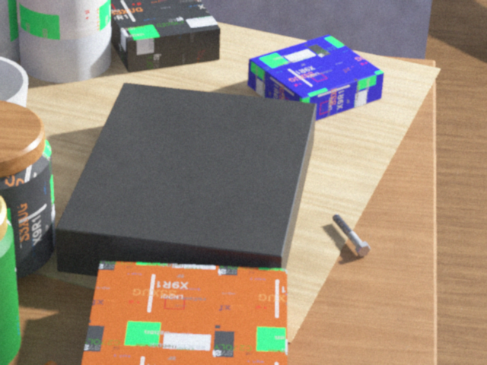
I want to know how far the box seen at column 316, row 76 is from the camera. (in millimeters) Return JSON.
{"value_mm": 1102}
Find the depth of the bolt seen at column 359, row 245. (in millimeters) Return JSON.
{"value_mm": 945}
What's the distance to the spot at pixel column 4, row 71 from the camera position? (in millimeters) Return JSON.
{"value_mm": 987}
how far away is the spot at pixel column 244, row 333 from the camera in this shot
(in millimeters) Return JSON.
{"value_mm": 834}
